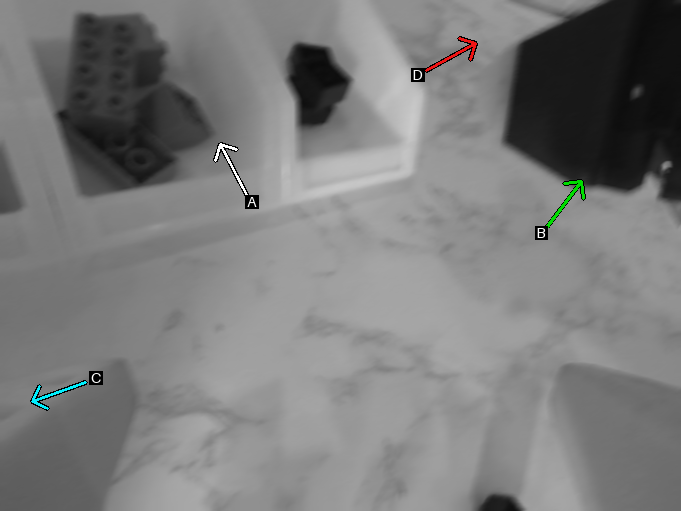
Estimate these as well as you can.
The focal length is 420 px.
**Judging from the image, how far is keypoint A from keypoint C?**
Approximately 24.8 cm.

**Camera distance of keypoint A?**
Approximately 29.5 cm.

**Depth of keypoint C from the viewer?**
7.2 cm or so.

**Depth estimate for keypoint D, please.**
Roughly 52.2 cm from the viewpoint.

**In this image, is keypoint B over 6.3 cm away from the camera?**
yes

